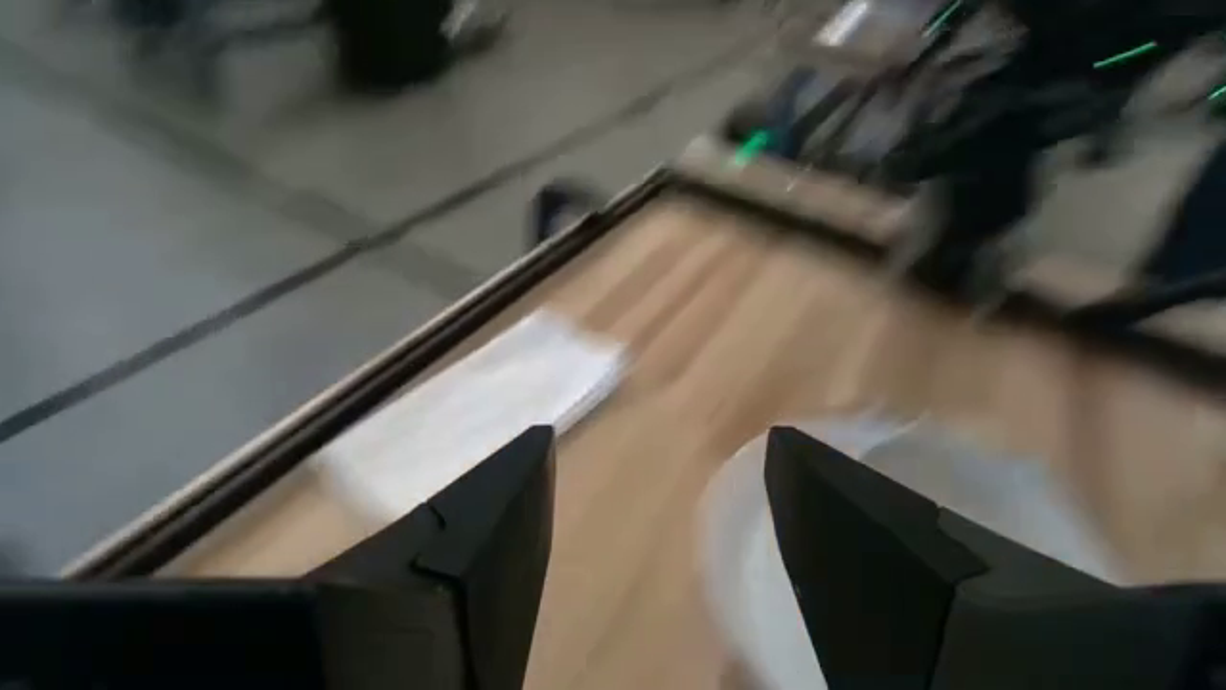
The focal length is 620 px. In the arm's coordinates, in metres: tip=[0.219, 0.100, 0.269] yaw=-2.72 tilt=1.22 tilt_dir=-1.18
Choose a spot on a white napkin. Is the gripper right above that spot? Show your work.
White napkin: pixel (543, 372)
Going straight down, the gripper lands: below the picture
Offset right in the picture: about -0.055 m
Offset up in the picture: about 0.327 m
Picture right, in the arm's axes = (cos(yaw), sin(yaw)) = (cos(-2.72), sin(-2.72)) = (-0.912, -0.409)
Picture up, in the arm's axes = (-sin(yaw), cos(yaw)) = (0.409, -0.912)
Move = offset right * picture right + offset up * picture up = -0.055 * (-0.912, -0.409) + 0.327 * (0.409, -0.912) = (0.184, -0.276) m
Target = tip + move = (0.219, 0.100) + (0.184, -0.276) = (0.403, -0.176) m
Distance to move = sqrt(0.184^2 + (-0.276)^2) = 0.332 m
Lined up (within 0.02 m)? 0.332 >= 0.02, so no
